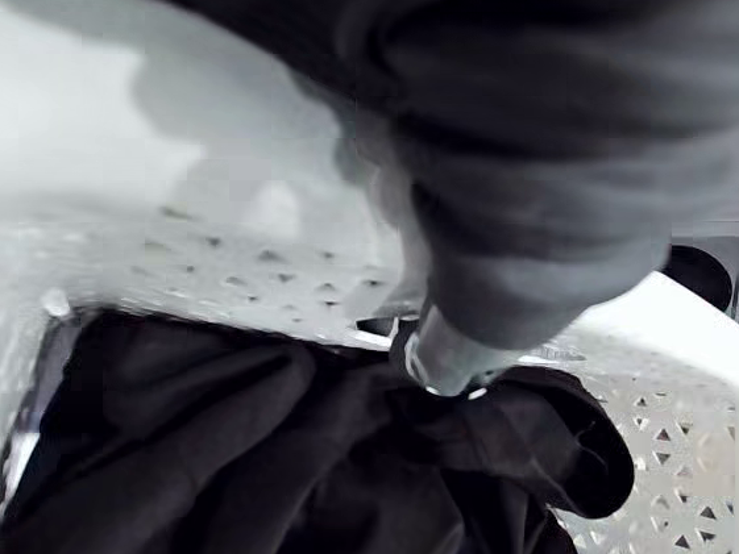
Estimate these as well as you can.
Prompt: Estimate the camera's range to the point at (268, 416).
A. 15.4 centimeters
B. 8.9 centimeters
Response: A

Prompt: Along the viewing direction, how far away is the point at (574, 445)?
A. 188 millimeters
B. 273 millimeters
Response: A

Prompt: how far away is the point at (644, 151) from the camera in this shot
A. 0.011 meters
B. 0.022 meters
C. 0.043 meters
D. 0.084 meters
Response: C

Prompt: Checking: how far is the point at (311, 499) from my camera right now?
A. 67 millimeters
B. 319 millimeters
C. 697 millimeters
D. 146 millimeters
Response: D

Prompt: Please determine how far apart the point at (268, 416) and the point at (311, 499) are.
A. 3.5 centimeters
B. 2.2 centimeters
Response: A

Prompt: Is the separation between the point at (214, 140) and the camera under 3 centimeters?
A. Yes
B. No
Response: B

